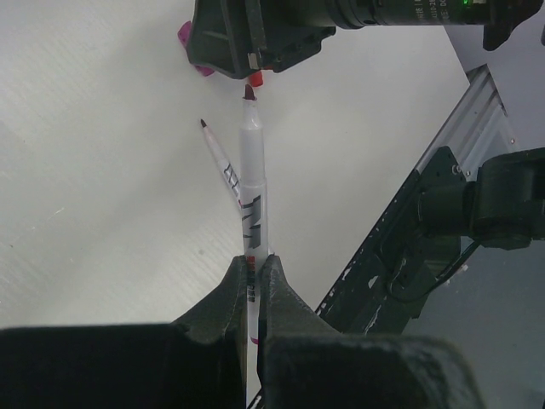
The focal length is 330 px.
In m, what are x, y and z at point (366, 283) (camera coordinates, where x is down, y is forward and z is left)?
(0.083, 0.362, -0.098)

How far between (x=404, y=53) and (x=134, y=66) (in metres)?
0.343

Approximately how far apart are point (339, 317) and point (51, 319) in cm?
24.8

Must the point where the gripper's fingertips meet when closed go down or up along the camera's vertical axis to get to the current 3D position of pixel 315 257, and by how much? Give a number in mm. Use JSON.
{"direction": "down", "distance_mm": 25}

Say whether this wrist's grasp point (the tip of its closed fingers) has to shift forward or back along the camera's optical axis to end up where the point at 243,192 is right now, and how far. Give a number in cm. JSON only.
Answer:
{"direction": "back", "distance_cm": 2.5}

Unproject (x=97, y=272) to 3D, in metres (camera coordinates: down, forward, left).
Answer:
(0.044, 0.223, 0.122)

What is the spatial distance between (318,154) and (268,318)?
0.894ft

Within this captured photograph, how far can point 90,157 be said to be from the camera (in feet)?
0.739

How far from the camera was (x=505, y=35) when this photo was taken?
0.138 m

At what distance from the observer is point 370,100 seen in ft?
1.270

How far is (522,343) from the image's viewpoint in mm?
552

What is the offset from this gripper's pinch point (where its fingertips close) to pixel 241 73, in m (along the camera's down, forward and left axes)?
(-0.107, 0.056, 0.014)

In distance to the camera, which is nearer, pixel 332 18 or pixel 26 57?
pixel 332 18

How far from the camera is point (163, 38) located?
0.257m

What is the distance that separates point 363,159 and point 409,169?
8.5 centimetres

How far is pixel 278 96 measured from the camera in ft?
1.034

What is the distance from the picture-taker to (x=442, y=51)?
48.0cm

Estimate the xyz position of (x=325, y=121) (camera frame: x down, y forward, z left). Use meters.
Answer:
(-0.090, 0.346, -0.051)

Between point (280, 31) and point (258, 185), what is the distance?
113 mm

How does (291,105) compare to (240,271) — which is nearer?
(240,271)

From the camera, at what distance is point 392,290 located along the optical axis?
0.379 metres

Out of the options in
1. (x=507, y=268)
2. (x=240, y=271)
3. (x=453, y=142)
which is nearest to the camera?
(x=240, y=271)

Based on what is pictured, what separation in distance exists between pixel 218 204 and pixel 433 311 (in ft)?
1.057

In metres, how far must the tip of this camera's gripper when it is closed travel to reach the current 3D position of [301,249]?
0.175

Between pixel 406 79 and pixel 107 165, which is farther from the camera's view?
pixel 406 79

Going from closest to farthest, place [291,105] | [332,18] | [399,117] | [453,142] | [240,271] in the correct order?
1. [240,271]
2. [332,18]
3. [291,105]
4. [399,117]
5. [453,142]

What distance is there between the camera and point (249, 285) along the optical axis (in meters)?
0.118
